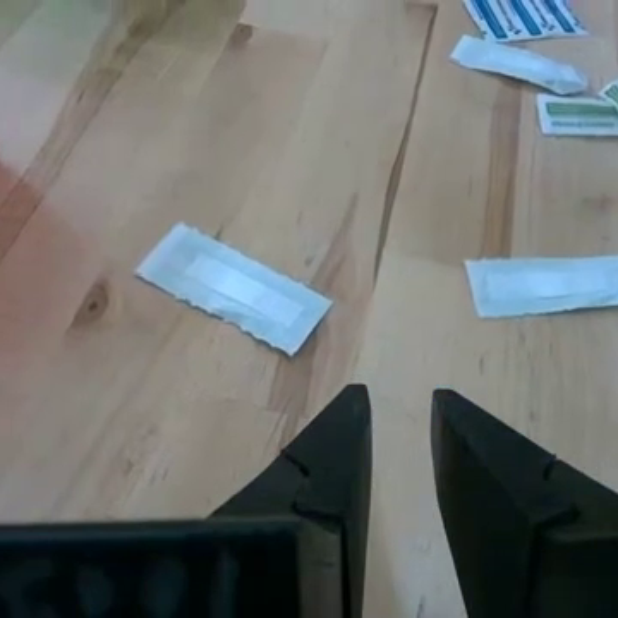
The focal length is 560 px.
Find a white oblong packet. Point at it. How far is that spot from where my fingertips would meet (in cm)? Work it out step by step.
Where the fingertips would meet: at (406, 410), depth: about 11.0 cm
White oblong packet: at (191, 266), depth: about 18.0 cm
Forward = object depth - fingertip depth = 18.0 - 11.0 = 7.0 cm
Right of the fingertips: about -6.3 cm
Down from the fingertips: about -3.4 cm
Straight-line distance = sqrt(forward^2 + right^2 + down^2) = sqrt(7.0^2 + (-6.3)^2 + (-3.4)^2) = 10.0 cm
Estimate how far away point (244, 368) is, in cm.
16.3
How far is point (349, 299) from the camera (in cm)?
17.8
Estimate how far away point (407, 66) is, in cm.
24.3
